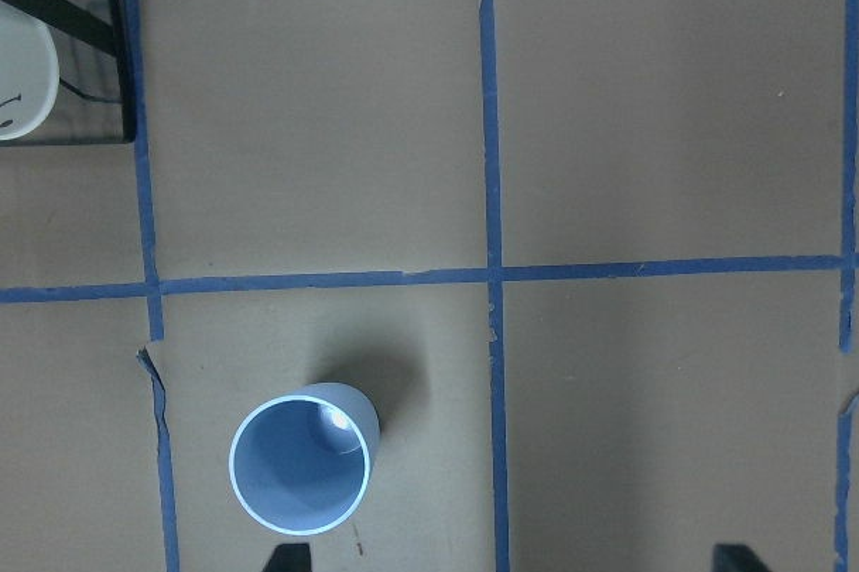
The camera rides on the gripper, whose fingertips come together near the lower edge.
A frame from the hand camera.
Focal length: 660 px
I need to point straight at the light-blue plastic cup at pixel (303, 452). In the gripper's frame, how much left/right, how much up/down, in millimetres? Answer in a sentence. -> It's 120 mm left and 64 mm down.
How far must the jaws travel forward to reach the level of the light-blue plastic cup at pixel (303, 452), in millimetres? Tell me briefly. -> Close to 285 mm.
